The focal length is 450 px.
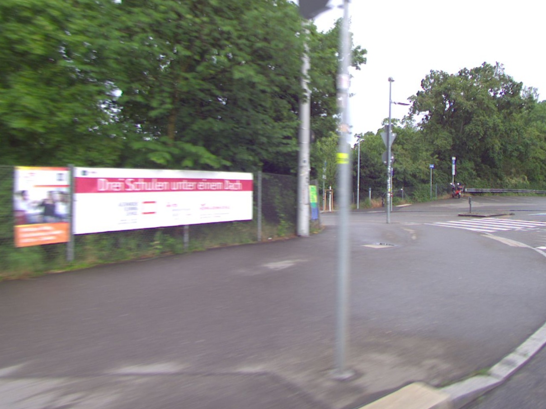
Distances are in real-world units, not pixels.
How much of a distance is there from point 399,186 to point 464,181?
878 cm

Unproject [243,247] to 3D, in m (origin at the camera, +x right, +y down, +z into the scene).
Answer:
(-0.58, 0.82, 8.97)

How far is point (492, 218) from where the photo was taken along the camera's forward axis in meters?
20.4

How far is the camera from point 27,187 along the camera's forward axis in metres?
6.58

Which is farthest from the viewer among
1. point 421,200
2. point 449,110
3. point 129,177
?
point 449,110

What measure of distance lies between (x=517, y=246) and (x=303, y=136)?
18.6ft

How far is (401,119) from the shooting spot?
218 ft

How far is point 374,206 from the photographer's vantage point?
3706 centimetres

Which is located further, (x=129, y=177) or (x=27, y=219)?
(x=129, y=177)

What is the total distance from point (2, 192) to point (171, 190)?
2652mm

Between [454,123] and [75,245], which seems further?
[454,123]

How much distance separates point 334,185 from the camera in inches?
1647

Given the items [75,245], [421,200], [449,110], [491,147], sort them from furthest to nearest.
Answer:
[491,147] → [449,110] → [421,200] → [75,245]

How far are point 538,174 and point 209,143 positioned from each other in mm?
54087

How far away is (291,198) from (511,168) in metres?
46.8

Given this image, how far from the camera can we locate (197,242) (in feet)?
29.4

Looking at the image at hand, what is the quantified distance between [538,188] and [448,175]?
19.3m

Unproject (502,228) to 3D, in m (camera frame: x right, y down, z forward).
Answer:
(7.97, 0.81, 15.33)

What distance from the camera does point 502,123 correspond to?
131 ft

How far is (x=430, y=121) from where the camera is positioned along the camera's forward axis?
42.7m

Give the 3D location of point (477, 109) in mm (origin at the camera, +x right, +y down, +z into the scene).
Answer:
(19008, -8462, 40614)

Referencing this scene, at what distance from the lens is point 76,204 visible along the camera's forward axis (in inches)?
281
